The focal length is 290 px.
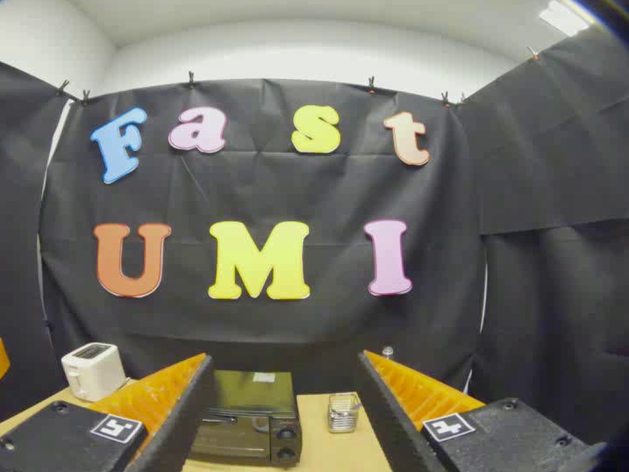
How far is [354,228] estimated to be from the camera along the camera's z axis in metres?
1.034

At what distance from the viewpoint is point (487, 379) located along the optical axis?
0.879 metres

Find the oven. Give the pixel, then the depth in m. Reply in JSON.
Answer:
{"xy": [244, 427], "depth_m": 0.393}

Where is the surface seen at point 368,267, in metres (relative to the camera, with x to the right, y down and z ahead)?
(0.200, 0.127, 1.010)

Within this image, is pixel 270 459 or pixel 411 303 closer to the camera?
pixel 270 459

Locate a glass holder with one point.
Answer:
(342, 411)

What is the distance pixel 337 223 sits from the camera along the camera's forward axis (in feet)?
3.369

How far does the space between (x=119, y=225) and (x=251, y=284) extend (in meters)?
0.524

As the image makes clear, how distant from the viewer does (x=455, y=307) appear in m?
1.023

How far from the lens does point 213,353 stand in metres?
0.864

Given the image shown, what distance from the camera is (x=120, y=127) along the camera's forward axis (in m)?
0.801

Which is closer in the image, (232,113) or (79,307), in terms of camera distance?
(79,307)

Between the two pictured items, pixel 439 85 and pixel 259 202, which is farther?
pixel 439 85

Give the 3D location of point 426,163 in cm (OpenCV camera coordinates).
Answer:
(49.8, -36.0, 113.2)

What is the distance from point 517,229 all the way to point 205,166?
1214mm

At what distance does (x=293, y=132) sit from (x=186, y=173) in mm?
459

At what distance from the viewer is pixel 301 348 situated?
0.925 m

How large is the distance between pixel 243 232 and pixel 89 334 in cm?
71.6

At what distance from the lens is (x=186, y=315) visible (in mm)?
865
